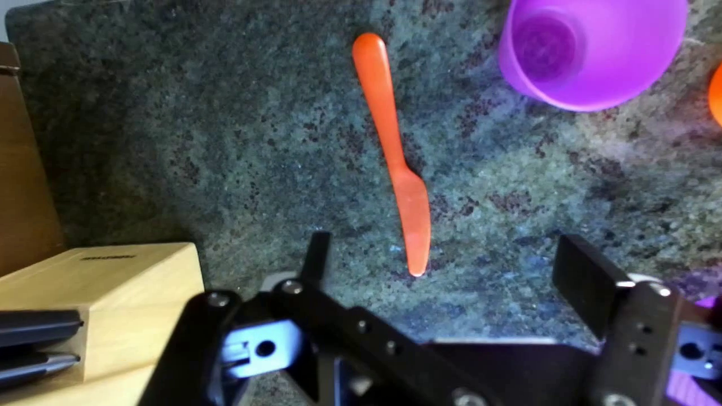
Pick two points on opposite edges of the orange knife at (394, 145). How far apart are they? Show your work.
Real size ≈ 16.7 cm
Opposite edges: (365, 33), (426, 264)
Apparent size = sqrt((426 - 365)^2 + (264 - 33)^2) = 239 px
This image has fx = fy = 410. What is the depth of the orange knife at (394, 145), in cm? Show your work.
Depth = focal length * real size / apparent size = 410 * 16.7 / 239 = 28.6 cm
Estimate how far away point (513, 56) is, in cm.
19.5
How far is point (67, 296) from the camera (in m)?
0.231
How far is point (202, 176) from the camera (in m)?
0.317
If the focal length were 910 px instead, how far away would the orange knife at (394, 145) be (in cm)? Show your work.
Depth = focal length * real size / apparent size = 910 * 16.7 / 239 = 63.6 cm
